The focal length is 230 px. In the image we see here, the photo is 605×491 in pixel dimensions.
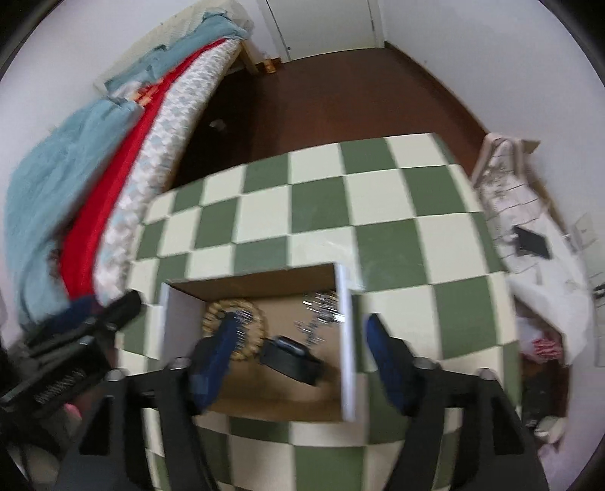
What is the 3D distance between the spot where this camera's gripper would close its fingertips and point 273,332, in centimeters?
12.1

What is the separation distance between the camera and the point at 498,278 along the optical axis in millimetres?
192

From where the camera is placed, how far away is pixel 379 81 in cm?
110.6

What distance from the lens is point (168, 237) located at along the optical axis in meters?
0.34

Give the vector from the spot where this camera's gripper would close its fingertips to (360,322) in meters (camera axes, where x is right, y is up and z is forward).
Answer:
(0.058, -0.028, 0.092)

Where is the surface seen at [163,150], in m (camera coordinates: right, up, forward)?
(-0.376, 0.292, 0.513)

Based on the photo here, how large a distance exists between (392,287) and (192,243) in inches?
10.85

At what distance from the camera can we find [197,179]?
1.09 metres

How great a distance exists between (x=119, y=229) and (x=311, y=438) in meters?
0.52

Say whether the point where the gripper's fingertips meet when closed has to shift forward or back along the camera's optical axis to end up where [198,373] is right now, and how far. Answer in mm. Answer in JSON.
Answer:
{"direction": "back", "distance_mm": 55}

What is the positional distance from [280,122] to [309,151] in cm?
97.6

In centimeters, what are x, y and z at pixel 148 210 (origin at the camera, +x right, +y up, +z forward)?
(-30.8, 9.5, 39.4)

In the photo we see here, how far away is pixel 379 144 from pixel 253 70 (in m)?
2.00

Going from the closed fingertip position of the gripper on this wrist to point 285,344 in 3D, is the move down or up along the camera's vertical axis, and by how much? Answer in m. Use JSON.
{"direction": "down", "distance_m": 0.047}

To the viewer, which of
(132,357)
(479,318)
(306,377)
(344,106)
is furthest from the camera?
(344,106)

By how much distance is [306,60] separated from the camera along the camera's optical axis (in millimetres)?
1476

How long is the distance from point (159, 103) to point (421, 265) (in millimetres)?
954

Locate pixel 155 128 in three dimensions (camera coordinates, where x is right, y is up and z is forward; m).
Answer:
(-0.454, 0.404, 0.544)

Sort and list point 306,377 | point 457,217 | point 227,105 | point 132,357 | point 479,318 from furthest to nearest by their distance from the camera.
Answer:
1. point 227,105
2. point 132,357
3. point 457,217
4. point 479,318
5. point 306,377

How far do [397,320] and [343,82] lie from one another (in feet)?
5.06

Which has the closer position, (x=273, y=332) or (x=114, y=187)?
(x=273, y=332)

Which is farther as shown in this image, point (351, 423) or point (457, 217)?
point (457, 217)

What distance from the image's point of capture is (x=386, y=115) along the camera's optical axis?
3.135 ft

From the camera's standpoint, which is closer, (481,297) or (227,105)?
(481,297)

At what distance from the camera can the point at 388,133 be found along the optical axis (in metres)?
0.90

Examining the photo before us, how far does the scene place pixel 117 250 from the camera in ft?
1.24

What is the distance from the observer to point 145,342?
277 millimetres
